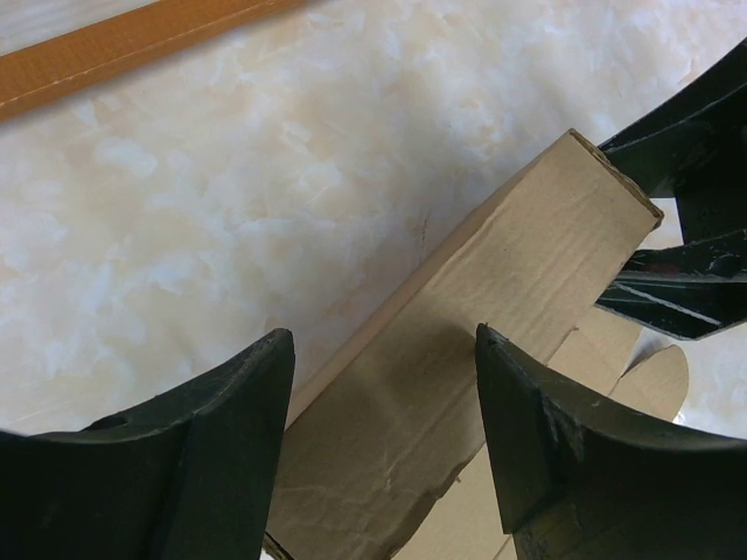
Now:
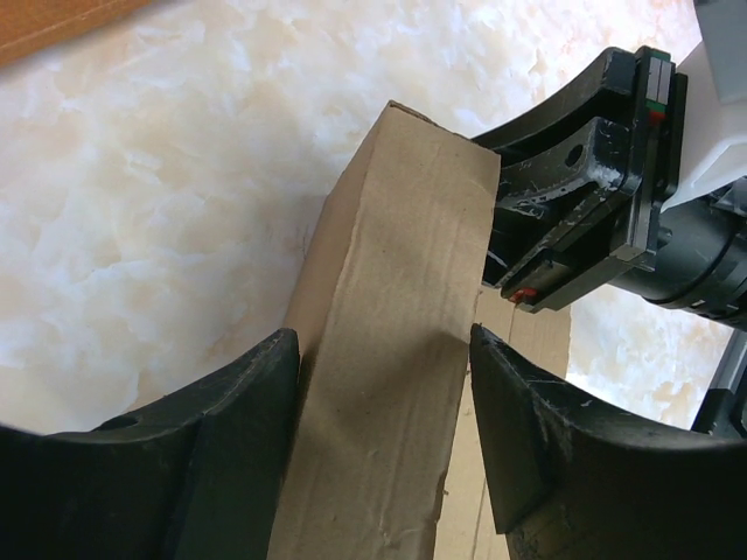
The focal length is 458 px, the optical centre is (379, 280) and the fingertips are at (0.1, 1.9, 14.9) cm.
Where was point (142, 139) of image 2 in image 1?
[299, 113]
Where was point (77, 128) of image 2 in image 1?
[248, 98]
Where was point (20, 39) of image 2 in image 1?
[221, 18]
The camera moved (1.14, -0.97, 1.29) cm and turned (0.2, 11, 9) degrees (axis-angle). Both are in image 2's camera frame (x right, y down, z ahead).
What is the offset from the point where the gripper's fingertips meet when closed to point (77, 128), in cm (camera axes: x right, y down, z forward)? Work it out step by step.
Match in image 1: (248, 98)
Lens distortion: small, but the point shifts too little to triangulate reliably
Depth ~ 20.0 cm
Right of the camera ~ -13.4 cm
Down from the camera ~ -6.7 cm
From the fingertips = (right, down, depth) - fingertips = (-13.4, -6.7, 20.0) - (0.1, 1.9, 14.9) = (-13.5, -8.6, 5.1) cm
Between the fingers? no
